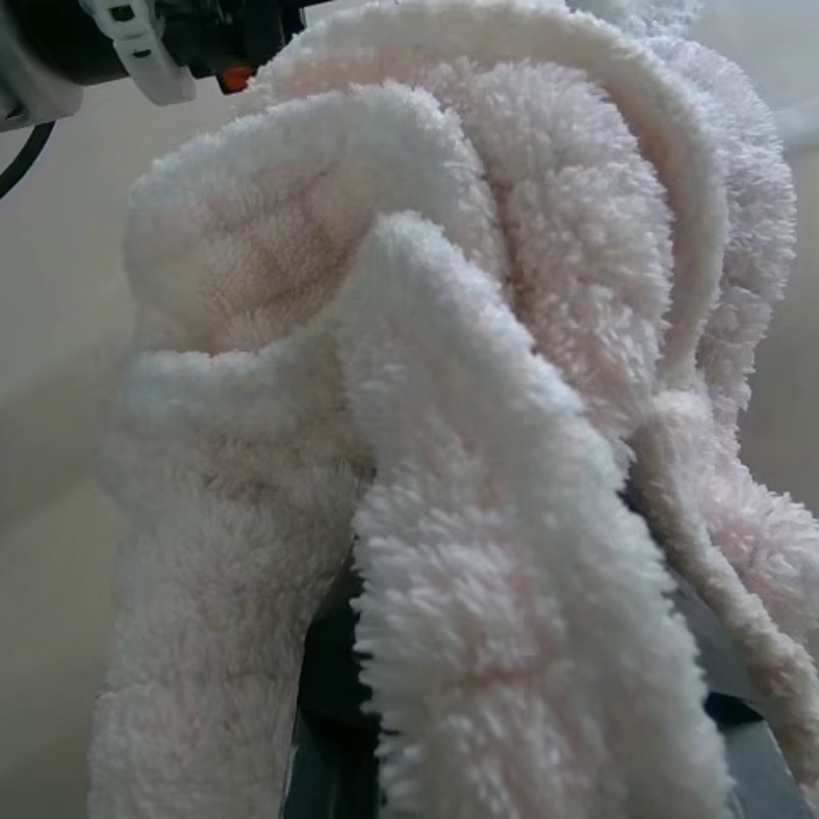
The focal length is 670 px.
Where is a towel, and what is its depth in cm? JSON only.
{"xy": [434, 391], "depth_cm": 6.0}
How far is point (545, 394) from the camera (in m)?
0.056
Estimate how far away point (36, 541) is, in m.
0.250
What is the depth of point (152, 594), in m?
0.080
